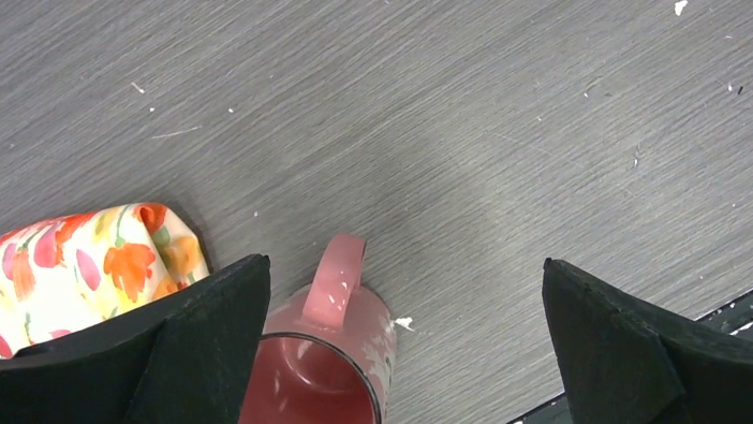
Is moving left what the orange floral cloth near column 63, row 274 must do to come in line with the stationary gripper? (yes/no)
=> No
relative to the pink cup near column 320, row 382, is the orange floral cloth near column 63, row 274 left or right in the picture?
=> left
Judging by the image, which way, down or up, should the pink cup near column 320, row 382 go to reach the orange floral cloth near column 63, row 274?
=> up
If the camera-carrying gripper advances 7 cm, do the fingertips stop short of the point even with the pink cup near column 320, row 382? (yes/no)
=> No
